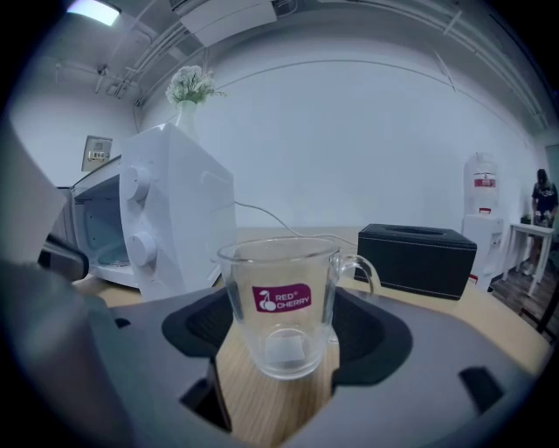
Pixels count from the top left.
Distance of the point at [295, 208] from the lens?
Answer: The point at [295, 208] sits about 85.0 cm away.
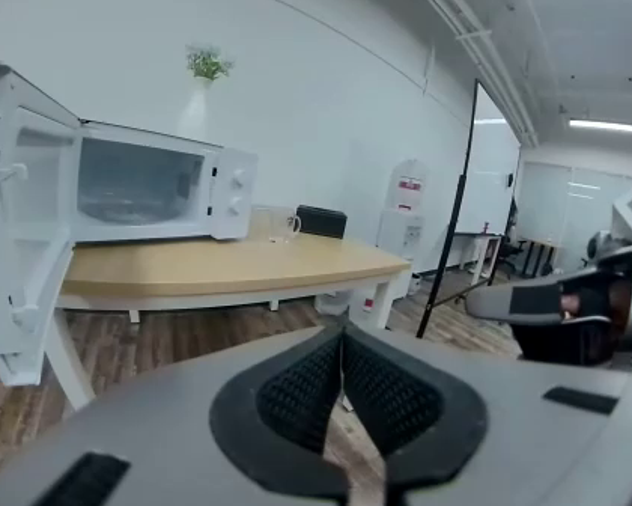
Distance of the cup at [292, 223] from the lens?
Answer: The cup at [292, 223] sits about 71.7 cm away.
